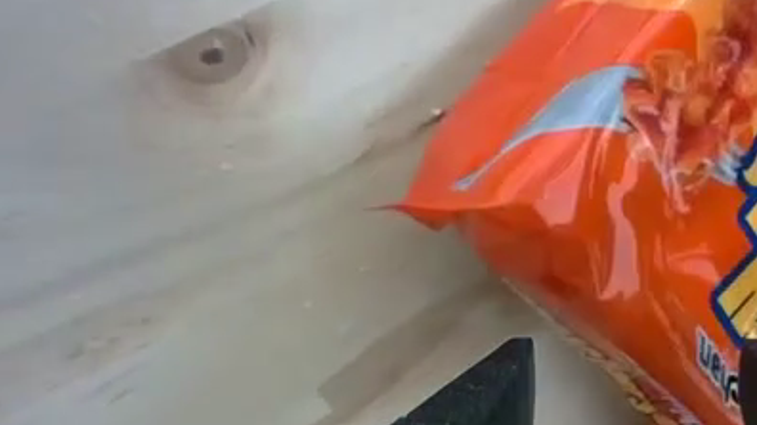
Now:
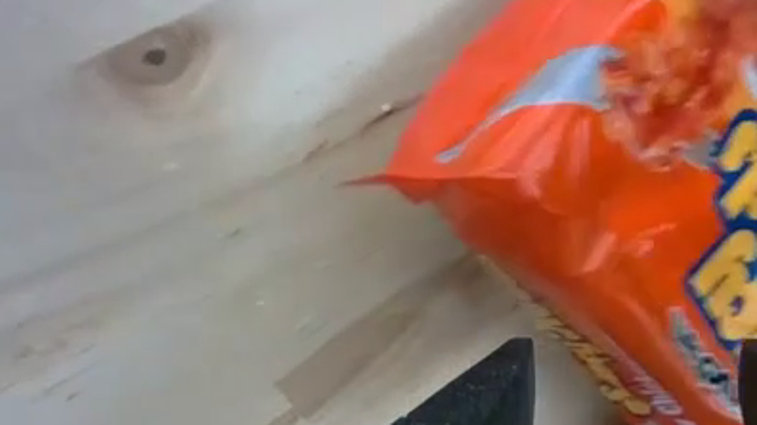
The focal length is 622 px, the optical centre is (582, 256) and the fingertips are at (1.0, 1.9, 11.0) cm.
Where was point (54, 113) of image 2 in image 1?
[111, 112]
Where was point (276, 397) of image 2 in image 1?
[316, 402]
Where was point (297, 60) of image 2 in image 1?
[352, 61]
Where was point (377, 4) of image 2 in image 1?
[431, 6]
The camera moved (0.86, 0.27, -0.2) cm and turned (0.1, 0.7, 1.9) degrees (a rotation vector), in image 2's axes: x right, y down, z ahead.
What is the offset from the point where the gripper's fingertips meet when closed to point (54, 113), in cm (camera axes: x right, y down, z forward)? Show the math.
In image 1: (111, 112)
Lens distortion: small
Without the rotation = (111, 112) rotated by (-0.1, -0.7, -1.9) degrees = (95, 128)
Parallax in x = 95 - 54 = 41 px
Pixels from centre = 95 - 582 = -487 px
Depth = (focal length * move right - pixels from centre * move ahead) / parallax = (622 * 0.86 - (-487) * (-0.2)) / 41 = (534.92 - 97.4) / 41 = 437.52 / 41 = 10.7 cm
Right of the camera = (x - centre x) * depth / focal length = (54 - 582) * 10.7 / 622 = -9.1 cm
Down from the camera = (y - centre y) * depth / focal length = (113 - 256) * 10.7 / 622 = -2.5 cm
Offset = (right, down, depth) - fingertips = (-9.1, -2.5, 10.7) - (1.0, 1.9, 11.0) = (-10.1, -4.4, -0.3) cm
Between the fingers? no
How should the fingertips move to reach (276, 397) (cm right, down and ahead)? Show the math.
In image 1: (316, 402)
Lens distortion: small
Without the rotation = (316, 402) rotated by (-0.1, -0.7, -1.9) degrees = (312, 413)
Parallax in x = 312 - 276 = 36 px
Pixels from centre = 312 - 582 = -270 px
Depth = (focal length * move right - pixels from centre * move ahead) / parallax = (622 * 0.86 - (-270) * (-0.2)) / 36 = (534.92 - 54) / 36 = 480.92 / 36 = 13.4 cm
Right of the camera = (x - centre x) * depth / focal length = (276 - 582) * 13.4 / 622 = -6.6 cm
Down from the camera = (y - centre y) * depth / focal length = (397 - 256) * 13.4 / 622 = 3.0 cm
Offset = (right, down, depth) - fingertips = (-6.6, 3.0, 13.4) - (1.0, 1.9, 11.0) = (-7.6, 1.1, 2.4) cm
Between the fingers? no
